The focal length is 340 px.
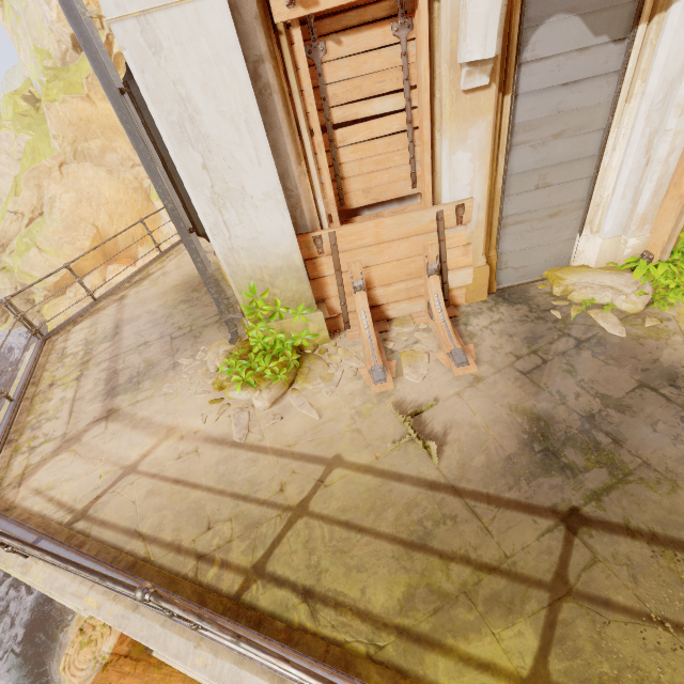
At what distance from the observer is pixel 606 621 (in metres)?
2.34

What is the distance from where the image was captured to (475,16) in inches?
118

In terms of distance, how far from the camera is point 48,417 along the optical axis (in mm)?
5113

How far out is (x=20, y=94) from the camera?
21703 millimetres

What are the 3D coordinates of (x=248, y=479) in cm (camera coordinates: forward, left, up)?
(369, 101, -148)

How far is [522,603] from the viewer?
2498 mm

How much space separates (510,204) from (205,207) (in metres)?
3.85

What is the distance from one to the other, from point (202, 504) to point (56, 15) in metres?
27.2

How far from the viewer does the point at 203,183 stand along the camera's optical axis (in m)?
3.64

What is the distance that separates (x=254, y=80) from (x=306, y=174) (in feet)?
3.25

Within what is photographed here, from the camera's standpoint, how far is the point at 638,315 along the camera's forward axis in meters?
4.39

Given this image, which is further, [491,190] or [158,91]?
[491,190]

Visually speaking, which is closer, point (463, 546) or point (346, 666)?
point (346, 666)

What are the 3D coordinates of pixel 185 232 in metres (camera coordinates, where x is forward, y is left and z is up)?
(4.10, 1.88, 1.31)

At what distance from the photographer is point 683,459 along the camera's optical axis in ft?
9.91

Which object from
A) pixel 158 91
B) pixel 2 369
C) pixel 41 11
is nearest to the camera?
pixel 158 91

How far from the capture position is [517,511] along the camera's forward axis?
9.70 feet

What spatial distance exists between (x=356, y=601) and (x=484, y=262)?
4288 mm

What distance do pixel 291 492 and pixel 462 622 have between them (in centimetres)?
179

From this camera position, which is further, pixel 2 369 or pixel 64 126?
pixel 2 369

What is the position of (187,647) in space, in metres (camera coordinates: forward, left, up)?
(2.65, 1.20, -2.36)

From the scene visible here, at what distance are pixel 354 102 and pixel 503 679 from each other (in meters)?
5.20

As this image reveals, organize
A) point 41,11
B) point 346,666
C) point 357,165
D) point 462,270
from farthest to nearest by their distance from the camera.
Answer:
point 41,11 → point 462,270 → point 357,165 → point 346,666
